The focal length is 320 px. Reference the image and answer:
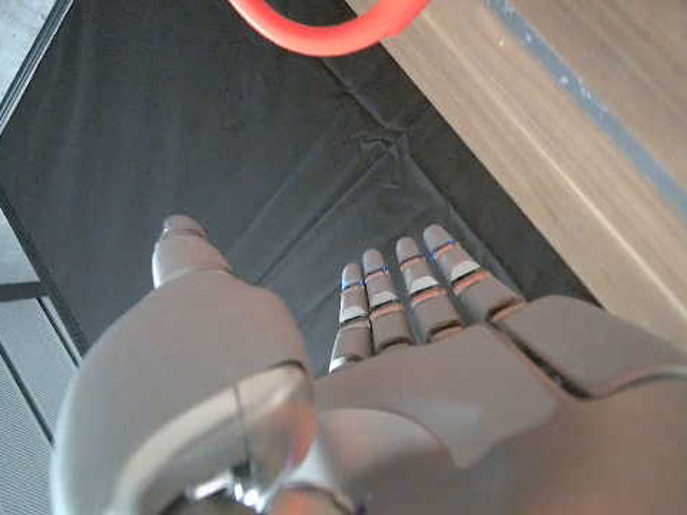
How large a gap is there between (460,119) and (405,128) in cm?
9.2

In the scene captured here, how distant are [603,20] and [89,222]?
913 millimetres

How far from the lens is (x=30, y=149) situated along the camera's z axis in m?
0.804

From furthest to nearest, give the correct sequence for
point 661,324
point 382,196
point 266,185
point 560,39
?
1. point 266,185
2. point 382,196
3. point 661,324
4. point 560,39

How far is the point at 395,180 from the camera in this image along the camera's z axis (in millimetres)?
516

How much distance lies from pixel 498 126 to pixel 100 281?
0.826 meters

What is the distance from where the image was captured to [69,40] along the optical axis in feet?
2.497

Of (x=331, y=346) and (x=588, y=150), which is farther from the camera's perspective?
(x=331, y=346)

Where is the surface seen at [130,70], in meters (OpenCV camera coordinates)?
(-0.454, -0.367, 0.700)

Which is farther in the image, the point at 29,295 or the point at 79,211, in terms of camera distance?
the point at 29,295

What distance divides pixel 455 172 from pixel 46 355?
5.193ft

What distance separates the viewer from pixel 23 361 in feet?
3.835

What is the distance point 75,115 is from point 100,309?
0.418 metres

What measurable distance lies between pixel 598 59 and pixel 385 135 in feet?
1.144

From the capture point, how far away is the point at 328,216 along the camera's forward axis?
0.551 metres

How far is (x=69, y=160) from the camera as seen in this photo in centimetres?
75.9

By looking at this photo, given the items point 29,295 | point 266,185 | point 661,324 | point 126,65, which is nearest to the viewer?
point 661,324

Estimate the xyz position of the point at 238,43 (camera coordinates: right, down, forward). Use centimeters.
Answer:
(-19.8, -37.1, 61.5)

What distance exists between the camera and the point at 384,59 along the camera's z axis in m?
0.527

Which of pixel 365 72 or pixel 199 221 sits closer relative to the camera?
pixel 365 72

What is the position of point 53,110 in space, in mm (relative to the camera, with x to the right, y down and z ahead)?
(-688, -320, 778)

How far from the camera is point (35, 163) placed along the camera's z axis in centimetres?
79.9

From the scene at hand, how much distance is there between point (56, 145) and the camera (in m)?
0.773
